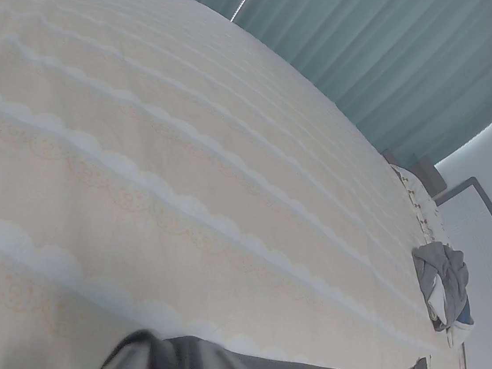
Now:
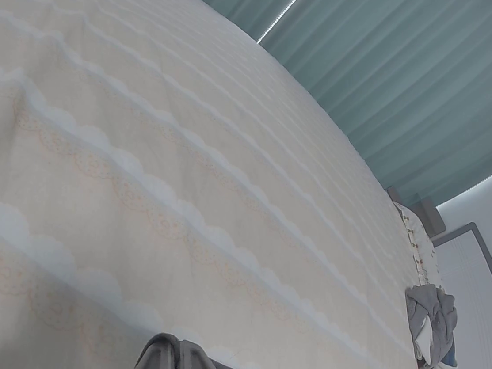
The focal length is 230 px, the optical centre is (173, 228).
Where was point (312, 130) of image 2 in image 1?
[294, 97]
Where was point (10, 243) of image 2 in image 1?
out of view
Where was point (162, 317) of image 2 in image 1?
[129, 291]
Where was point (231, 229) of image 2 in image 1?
[204, 196]
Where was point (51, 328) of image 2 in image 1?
[11, 309]
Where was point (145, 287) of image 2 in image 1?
[107, 262]
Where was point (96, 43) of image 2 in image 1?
[52, 37]
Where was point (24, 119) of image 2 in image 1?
out of view
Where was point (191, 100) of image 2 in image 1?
[154, 77]
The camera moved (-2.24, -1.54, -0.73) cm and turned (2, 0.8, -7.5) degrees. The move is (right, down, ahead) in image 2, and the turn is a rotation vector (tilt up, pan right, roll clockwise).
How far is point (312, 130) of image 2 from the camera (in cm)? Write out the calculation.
Match in image 1: (294, 97)
Lens distortion: too large to triangulate
Depth: about 47.9 cm
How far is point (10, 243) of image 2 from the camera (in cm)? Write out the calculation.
Match in image 1: out of view, so can't triangulate
Depth: about 9.5 cm
